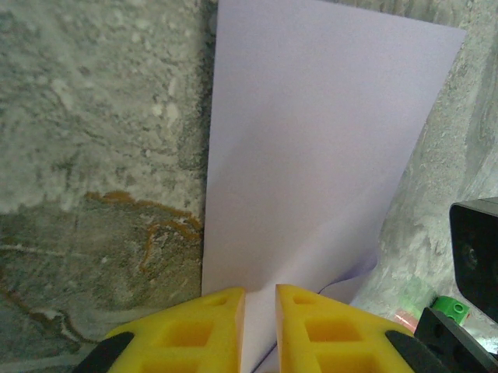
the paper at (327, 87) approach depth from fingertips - 0.014 metres.
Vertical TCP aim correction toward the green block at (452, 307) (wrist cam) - Down.
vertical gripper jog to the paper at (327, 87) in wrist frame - Up 0.061 metres.
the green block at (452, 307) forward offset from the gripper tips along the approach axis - 0.171 metres.
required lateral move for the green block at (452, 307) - Right.
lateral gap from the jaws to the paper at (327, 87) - Right 0.018 metres.
